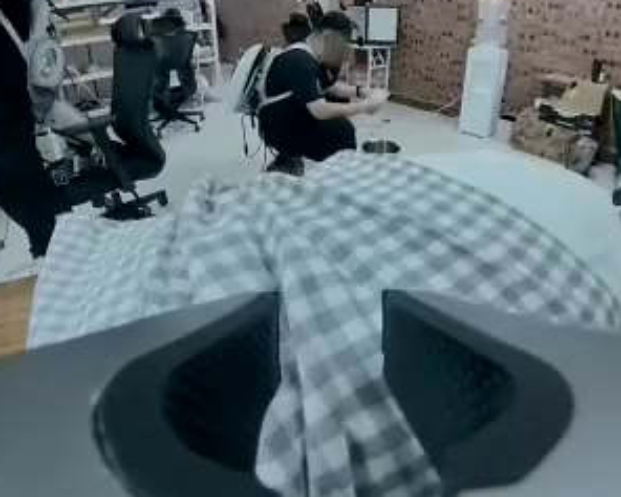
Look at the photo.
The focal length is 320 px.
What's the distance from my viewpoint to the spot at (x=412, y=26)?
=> Depth: 2.74 metres.
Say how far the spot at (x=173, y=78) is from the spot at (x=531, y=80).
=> I'd say 3.21 metres.
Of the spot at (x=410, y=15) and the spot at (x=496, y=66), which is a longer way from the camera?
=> The spot at (x=410, y=15) is further.
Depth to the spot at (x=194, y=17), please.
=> I'd say 2.85 metres.
